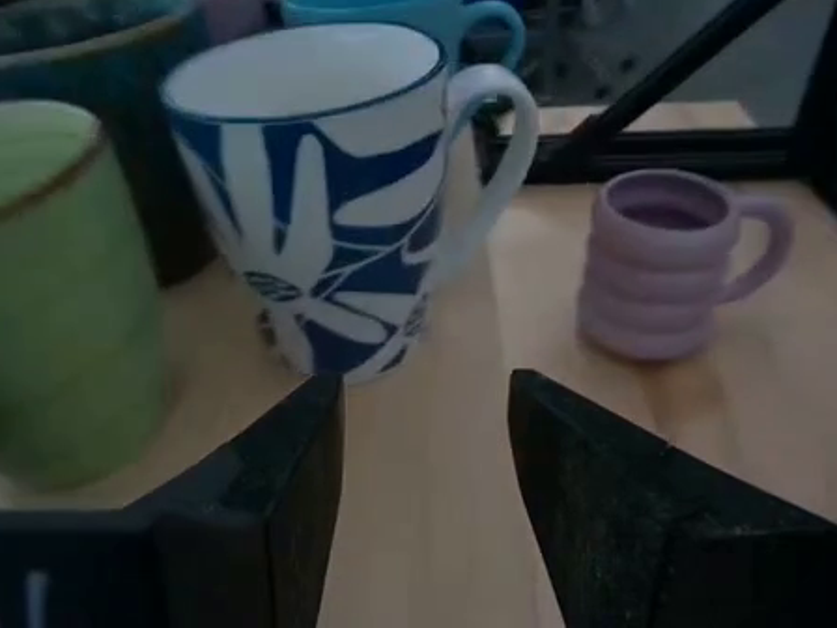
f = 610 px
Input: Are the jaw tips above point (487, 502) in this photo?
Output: yes
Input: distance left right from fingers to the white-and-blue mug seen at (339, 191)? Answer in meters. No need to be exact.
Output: 0.02 meters left
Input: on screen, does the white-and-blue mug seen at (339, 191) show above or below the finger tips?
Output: above
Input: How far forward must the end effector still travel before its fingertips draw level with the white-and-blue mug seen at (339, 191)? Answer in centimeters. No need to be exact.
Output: 7 centimeters
